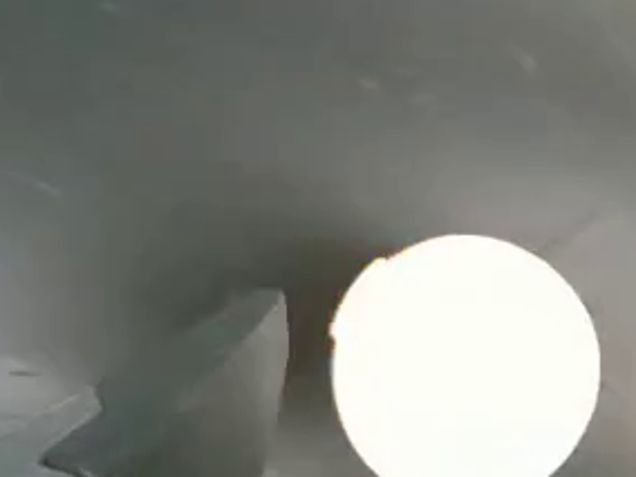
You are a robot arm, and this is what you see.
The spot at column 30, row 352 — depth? 0.198 m
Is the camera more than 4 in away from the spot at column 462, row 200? Yes
